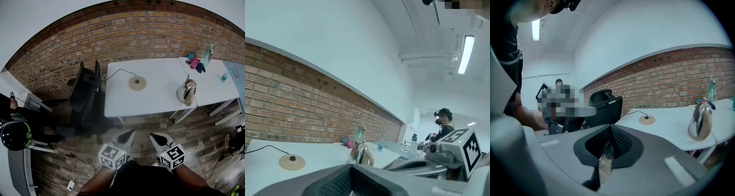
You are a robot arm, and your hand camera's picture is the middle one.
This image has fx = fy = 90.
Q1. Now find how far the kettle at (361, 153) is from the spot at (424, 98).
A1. around 3496 mm

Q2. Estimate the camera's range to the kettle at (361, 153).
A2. around 520 mm

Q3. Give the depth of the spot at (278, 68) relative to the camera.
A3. around 513 mm

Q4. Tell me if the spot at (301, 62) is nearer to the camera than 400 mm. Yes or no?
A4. no

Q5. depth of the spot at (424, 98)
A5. around 3250 mm

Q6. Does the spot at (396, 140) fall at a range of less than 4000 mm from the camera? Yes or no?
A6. yes

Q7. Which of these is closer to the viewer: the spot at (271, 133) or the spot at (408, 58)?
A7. the spot at (271, 133)

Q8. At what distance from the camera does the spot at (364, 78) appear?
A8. around 1151 mm

